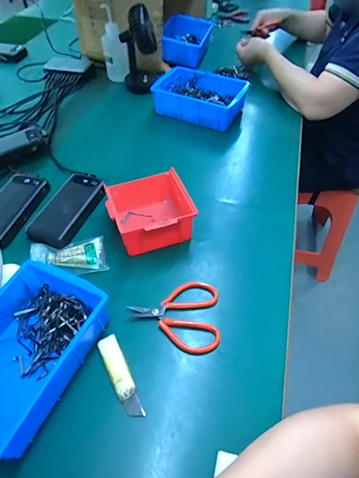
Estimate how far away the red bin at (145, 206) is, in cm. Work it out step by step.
Edge pixels: (114, 222), (192, 200)
Real size parallel to the image plane ≈ 13.5 cm
Size in the image = √((192 − 114)² + (222 − 200)²) = 81 px
Focal length ≈ 320 px
Depth = focal length × real size ÷ size in the image = 320 × 13.5 ÷ 81 = 53.3 cm
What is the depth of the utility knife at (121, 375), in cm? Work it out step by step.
Edge pixels: (105, 337), (136, 417)
Real size parallel to the image plane ≈ 10.6 cm
Size in the image = √((136 − 105)² + (417 − 337)²) = 86 px
Depth = focal length × real size ÷ size in the image = 320 × 10.6 ÷ 86 = 39.4 cm
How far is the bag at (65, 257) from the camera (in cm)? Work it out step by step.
Edge pixels: (31, 259), (104, 251)
Real size parallel to the image plane ≈ 11.4 cm
Size in the image = √((104 − 31)² + (259 − 251)²) = 73 px
Depth = focal length × real size ÷ size in the image = 320 × 11.4 ÷ 73 = 50.0 cm
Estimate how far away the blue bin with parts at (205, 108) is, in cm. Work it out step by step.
Edge pixels: (151, 86), (242, 108)
Real size parallel to the image plane ≈ 22.4 cm
Size in the image = √((242 − 151)² + (108 − 86)²) = 94 px
Depth = focal length × real size ÷ size in the image = 320 × 22.4 ÷ 94 = 76.3 cm
